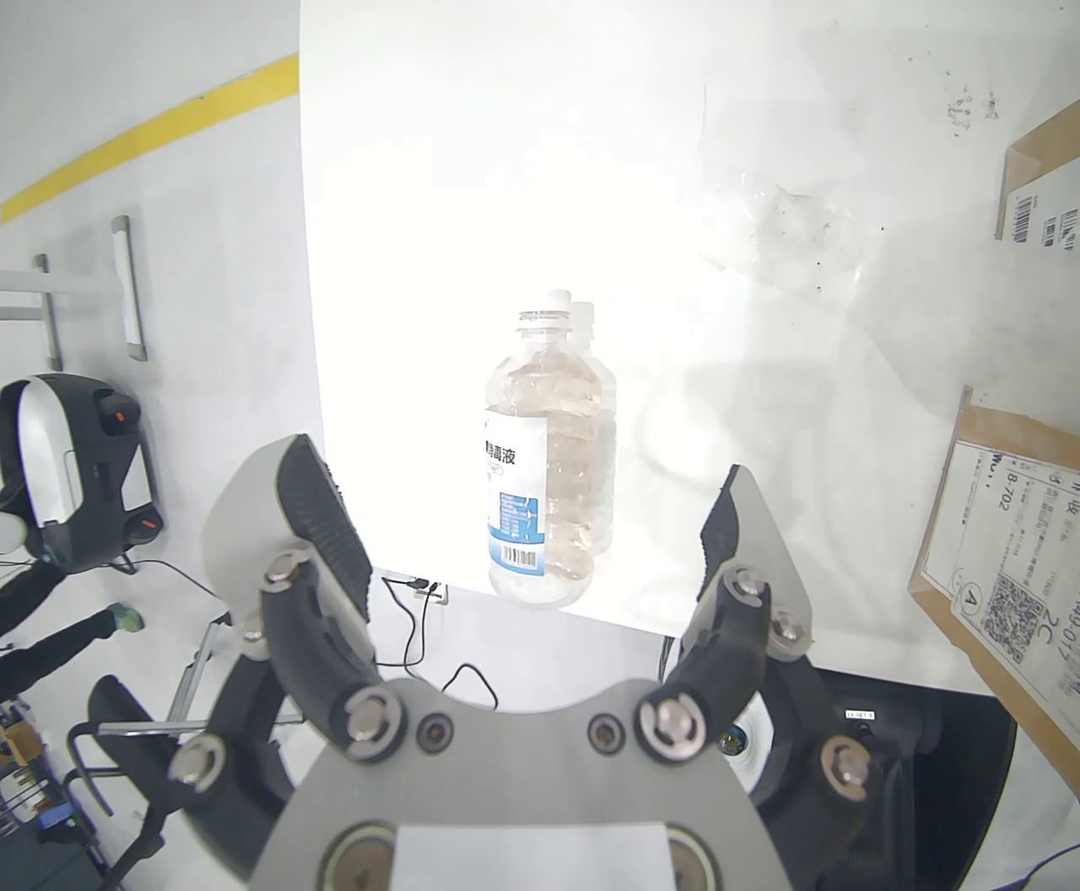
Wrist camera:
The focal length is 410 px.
What is the real-world size of the white label located at <515, 444> at its longest? I need it in cm. Round it. -> Roughly 9 cm.
How far off is the white label located at <515, 444> from whoever took this picture? I need it in cm. Round it. -> Roughly 21 cm.
